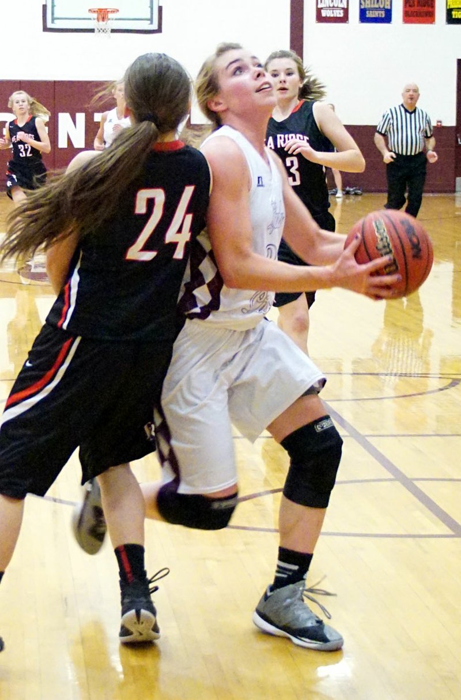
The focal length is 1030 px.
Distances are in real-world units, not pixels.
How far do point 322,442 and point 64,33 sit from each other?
16.9 metres

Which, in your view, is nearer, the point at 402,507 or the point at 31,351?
the point at 31,351

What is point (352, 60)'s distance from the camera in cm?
1895

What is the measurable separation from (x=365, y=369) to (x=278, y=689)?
152 inches

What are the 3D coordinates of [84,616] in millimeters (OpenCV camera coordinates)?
(-416, 758, 2943)

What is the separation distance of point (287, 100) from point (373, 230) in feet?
9.74

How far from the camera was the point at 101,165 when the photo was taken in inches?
96.0

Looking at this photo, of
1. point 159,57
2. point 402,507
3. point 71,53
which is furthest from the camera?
point 71,53

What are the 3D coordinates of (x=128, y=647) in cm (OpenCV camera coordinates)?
(-27, 80, 277)

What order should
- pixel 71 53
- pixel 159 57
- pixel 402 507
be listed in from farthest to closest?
pixel 71 53 > pixel 402 507 > pixel 159 57

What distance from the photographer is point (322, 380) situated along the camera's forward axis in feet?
9.20

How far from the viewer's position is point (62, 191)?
246 centimetres

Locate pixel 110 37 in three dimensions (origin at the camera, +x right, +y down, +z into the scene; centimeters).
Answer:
(-212, -554, 1836)

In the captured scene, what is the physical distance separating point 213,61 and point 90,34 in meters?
16.5

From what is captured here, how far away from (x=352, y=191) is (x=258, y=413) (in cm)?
1665

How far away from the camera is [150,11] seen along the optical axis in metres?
18.3

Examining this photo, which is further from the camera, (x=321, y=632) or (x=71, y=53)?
(x=71, y=53)

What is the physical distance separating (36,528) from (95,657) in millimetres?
1059

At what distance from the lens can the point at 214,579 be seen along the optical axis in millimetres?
3225

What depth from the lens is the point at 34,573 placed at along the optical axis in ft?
10.7

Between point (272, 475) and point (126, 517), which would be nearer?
point (126, 517)

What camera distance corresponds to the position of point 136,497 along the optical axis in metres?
2.82

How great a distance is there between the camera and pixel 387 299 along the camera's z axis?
2539mm
